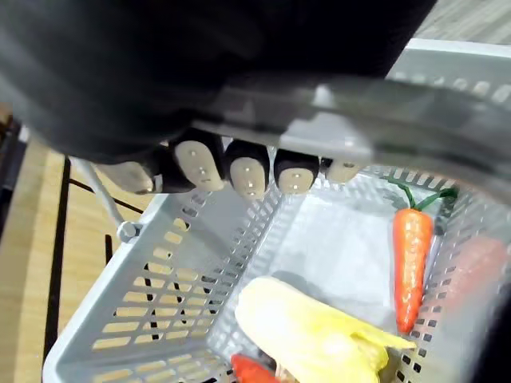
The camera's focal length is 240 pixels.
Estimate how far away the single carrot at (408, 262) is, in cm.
25.5
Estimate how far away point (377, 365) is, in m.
0.202
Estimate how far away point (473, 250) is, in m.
0.153
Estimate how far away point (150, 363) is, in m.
0.218
